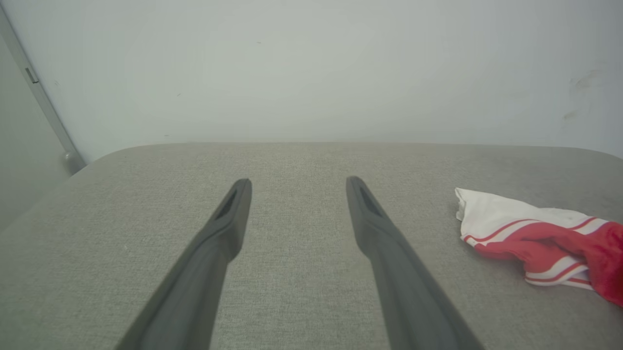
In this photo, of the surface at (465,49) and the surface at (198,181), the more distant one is the surface at (465,49).
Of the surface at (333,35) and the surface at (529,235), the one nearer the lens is the surface at (529,235).
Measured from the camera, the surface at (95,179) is 14 inches away.
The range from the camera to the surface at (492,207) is 10 inches.
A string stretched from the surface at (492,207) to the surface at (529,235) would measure 2 inches.
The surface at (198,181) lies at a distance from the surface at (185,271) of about 12 inches.
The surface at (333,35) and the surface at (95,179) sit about 20 inches from each other.
